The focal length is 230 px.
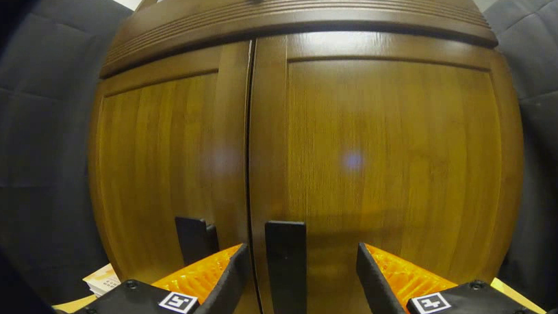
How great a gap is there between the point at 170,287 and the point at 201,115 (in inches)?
6.56

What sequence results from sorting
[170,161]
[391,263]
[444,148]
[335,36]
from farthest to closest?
[170,161], [335,36], [444,148], [391,263]

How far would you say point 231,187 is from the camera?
0.191 metres

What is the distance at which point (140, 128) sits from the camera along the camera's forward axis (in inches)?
8.58

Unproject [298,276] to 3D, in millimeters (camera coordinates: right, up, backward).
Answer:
(13, -110, -155)

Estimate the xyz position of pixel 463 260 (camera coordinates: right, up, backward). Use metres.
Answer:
(0.173, -0.118, -0.135)

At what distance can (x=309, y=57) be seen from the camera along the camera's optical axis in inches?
6.95

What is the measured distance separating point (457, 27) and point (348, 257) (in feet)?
0.945

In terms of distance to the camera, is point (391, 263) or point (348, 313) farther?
point (348, 313)

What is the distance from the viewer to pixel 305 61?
17.8 centimetres

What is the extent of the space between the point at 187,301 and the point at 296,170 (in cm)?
13.4

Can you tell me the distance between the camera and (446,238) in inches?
5.61

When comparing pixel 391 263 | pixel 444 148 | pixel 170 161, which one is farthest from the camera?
pixel 170 161

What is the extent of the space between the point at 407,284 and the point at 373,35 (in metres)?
0.221

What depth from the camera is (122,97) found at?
0.227 m

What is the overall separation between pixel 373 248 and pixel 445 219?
0.080m

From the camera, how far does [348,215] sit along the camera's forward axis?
0.166 metres

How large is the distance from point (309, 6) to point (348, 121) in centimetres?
14.7

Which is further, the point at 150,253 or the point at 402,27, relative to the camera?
the point at 150,253

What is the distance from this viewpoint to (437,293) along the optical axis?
2.27 inches

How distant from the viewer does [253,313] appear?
18.9 cm

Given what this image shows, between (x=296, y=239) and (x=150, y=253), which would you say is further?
(x=150, y=253)

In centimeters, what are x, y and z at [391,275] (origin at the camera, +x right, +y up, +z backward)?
(5.8, -7.3, -9.1)
